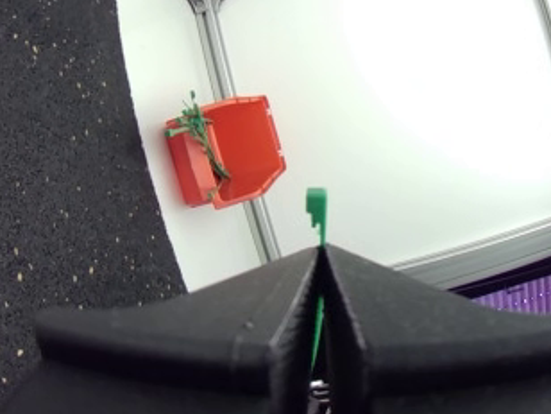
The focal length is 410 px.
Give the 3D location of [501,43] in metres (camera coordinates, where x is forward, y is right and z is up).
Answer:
(0.712, 0.479, 0.335)

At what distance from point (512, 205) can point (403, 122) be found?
1.027 ft

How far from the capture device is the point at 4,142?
278 millimetres

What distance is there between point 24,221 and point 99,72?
0.22m

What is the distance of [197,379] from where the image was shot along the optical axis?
42mm

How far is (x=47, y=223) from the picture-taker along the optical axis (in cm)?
31.7

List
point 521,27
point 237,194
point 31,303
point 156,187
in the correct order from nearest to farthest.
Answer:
point 31,303, point 156,187, point 237,194, point 521,27

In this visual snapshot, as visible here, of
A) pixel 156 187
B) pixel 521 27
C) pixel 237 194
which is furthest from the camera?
pixel 521 27

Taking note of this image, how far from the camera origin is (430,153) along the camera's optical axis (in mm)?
802

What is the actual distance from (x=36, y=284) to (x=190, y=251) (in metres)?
0.31

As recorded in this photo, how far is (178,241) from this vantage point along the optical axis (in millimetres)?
564

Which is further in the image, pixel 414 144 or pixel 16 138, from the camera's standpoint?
pixel 414 144

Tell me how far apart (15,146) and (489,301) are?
284.0 centimetres

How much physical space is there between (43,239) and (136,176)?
18.2 cm

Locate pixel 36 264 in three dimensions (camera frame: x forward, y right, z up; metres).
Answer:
(0.294, -0.198, -0.054)

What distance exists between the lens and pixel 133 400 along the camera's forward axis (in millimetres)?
39

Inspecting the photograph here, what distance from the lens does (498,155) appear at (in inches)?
30.35

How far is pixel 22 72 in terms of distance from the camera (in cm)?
30.3

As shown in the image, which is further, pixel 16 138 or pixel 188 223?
pixel 188 223

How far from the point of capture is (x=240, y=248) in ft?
2.61

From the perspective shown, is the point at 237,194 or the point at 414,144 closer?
the point at 237,194

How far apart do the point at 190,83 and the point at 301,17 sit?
282 mm

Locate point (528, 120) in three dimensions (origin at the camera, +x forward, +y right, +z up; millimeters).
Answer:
(738, 544, 171)
